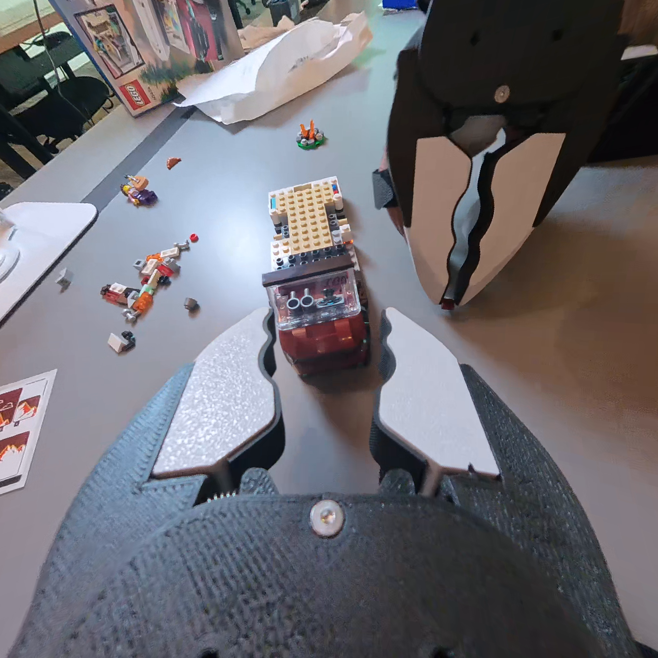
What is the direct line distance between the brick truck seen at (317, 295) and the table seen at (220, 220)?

Approximately 19.4 cm.

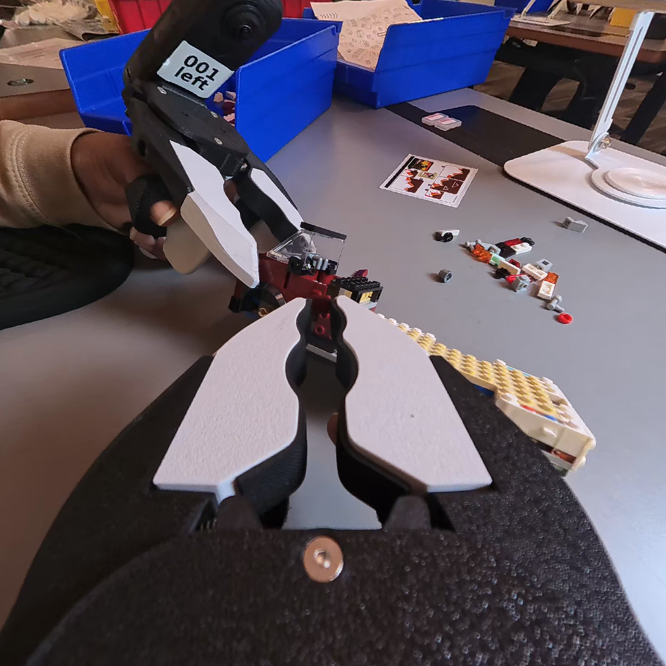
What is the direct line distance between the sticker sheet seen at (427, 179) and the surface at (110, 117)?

Approximately 35.3 cm.

